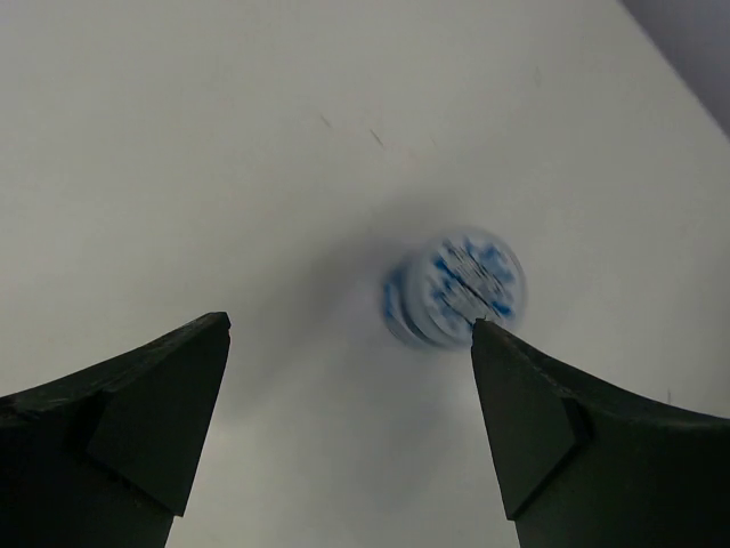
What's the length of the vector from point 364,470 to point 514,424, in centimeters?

19.0 cm

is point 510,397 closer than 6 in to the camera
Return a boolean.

True

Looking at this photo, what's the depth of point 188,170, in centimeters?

27.5 cm

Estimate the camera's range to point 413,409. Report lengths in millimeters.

285 mm

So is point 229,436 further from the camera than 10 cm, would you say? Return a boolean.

True

